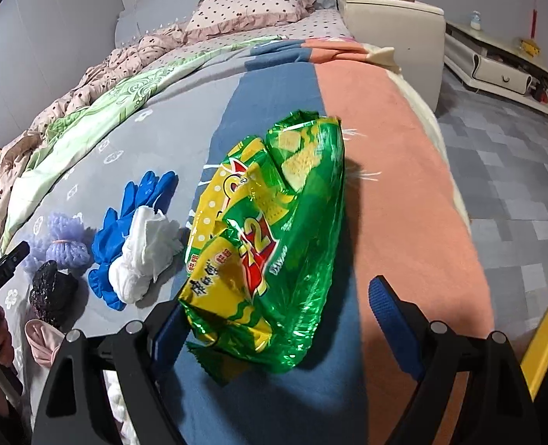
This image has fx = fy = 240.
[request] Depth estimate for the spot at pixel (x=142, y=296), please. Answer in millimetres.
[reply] 163 millimetres
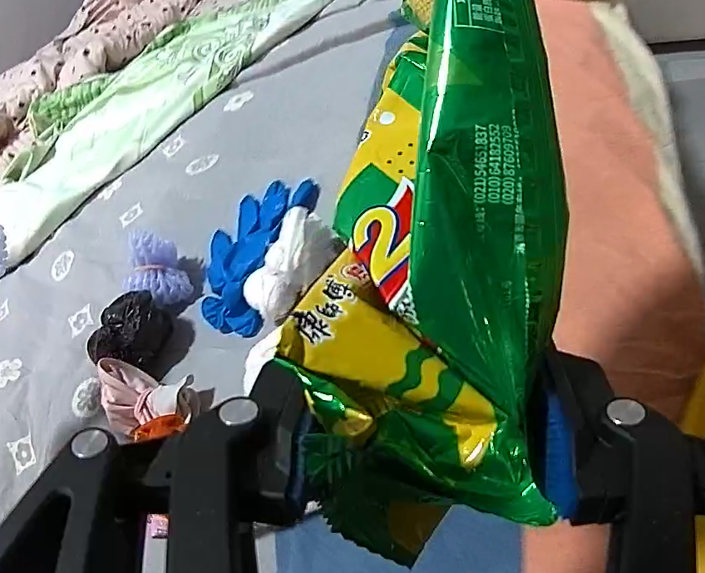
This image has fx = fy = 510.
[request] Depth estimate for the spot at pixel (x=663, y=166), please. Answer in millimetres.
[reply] 308 millimetres
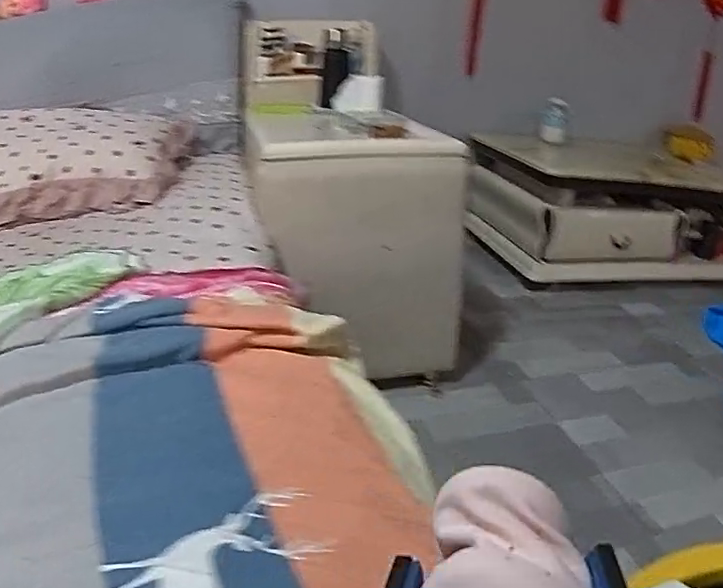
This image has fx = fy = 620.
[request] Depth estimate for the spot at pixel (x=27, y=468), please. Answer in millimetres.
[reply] 483 millimetres
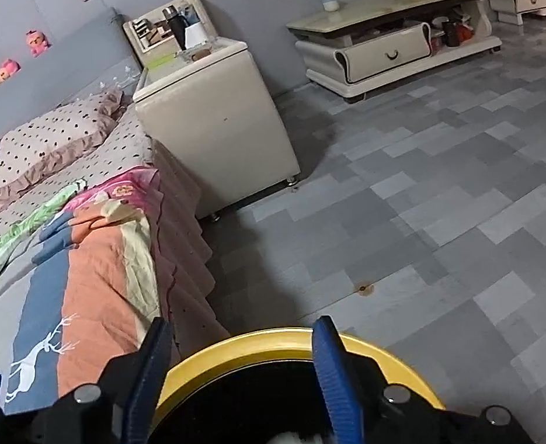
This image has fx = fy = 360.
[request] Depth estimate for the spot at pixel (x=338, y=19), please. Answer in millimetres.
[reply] 1772 millimetres
